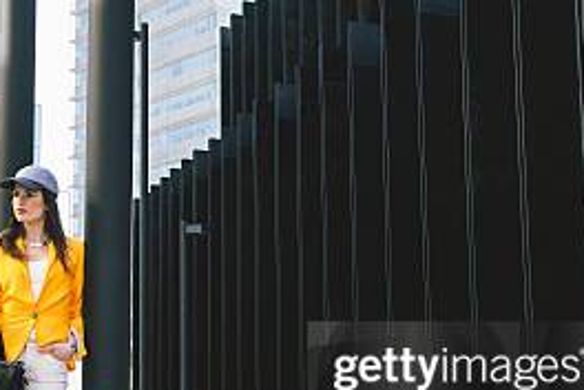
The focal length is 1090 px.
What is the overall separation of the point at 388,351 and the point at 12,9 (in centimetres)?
1961

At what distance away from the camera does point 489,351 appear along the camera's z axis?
20780 millimetres

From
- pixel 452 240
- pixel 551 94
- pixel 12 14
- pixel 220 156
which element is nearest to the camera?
pixel 12 14

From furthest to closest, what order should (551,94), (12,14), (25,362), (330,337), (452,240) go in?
(330,337) → (452,240) → (551,94) → (12,14) → (25,362)

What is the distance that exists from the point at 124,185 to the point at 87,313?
2.22 ft

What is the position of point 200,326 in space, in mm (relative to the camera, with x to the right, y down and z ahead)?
(-3248, 4659, 38435)

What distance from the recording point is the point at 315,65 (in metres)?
30.5

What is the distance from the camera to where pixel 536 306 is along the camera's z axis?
1858 centimetres

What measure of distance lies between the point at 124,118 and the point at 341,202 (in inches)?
886

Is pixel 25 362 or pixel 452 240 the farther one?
pixel 452 240

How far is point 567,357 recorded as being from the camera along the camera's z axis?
18.9 metres

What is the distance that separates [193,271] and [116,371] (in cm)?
3389

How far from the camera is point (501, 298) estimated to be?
20631 mm

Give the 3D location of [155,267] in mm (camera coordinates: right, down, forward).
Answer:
(-5580, 2949, 44494)

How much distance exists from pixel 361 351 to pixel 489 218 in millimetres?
6471

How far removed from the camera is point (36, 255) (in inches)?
205

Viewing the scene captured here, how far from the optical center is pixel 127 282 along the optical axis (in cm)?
544

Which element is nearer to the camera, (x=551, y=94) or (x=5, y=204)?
(x=5, y=204)

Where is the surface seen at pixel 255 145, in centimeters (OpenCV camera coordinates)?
(-114, -152, 3373)

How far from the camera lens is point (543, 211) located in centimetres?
1884

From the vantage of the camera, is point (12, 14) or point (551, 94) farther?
point (551, 94)

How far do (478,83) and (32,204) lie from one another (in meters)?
16.9

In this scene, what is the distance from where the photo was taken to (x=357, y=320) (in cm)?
2577
